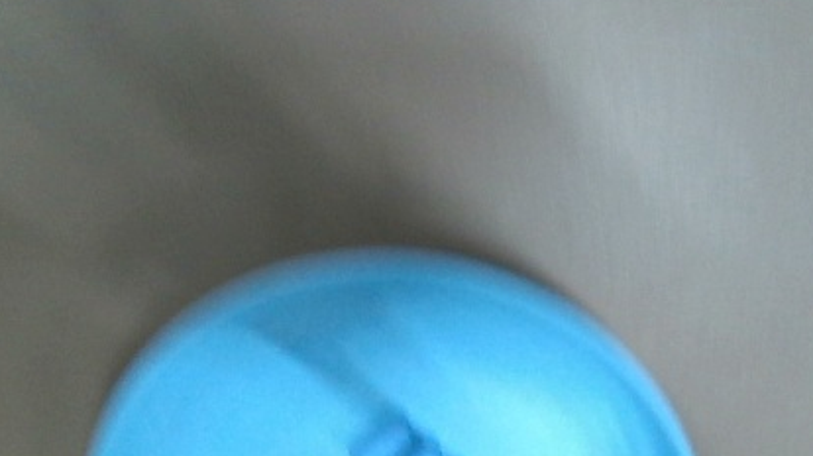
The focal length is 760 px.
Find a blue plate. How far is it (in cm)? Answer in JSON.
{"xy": [417, 372], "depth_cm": 24.2}
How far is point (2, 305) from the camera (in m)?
0.245
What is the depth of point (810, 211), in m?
0.235
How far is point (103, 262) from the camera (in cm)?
24.1
